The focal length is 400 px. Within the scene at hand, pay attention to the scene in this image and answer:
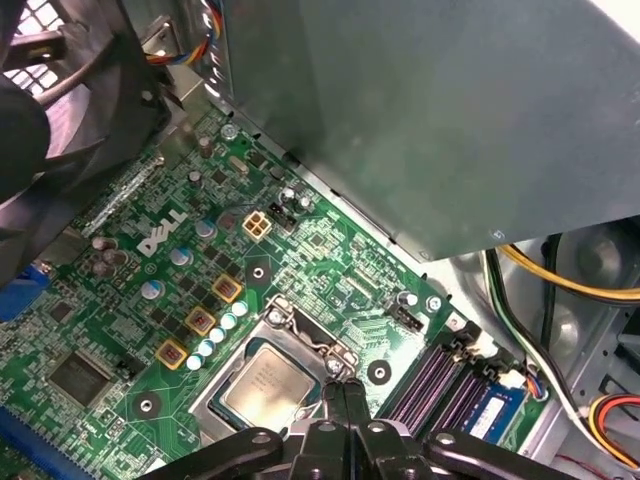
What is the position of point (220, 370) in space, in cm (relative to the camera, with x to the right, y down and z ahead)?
(-4.4, 5.6, 17.5)

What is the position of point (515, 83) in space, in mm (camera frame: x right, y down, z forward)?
(42, -34, 84)

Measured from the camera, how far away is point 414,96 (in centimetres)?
10.8

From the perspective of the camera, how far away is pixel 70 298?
0.173 meters

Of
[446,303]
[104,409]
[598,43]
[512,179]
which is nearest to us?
[598,43]

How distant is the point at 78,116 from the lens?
0.123 meters

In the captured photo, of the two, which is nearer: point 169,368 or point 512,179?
point 512,179

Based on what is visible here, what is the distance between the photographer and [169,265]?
182 millimetres

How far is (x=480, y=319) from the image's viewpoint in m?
0.210

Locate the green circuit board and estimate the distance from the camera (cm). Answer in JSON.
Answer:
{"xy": [330, 256], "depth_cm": 19.5}

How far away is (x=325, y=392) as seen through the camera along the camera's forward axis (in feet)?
0.478

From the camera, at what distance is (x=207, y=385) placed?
0.174 meters

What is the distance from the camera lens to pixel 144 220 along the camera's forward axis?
0.184 m

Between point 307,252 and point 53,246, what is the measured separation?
106 mm

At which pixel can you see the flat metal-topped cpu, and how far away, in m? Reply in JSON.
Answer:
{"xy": [268, 384], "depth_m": 0.176}

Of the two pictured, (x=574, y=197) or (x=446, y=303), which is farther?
(x=446, y=303)

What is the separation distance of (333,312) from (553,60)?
0.460 feet

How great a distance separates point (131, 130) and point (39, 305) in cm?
9.8

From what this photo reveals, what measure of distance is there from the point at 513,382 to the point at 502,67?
0.146 m
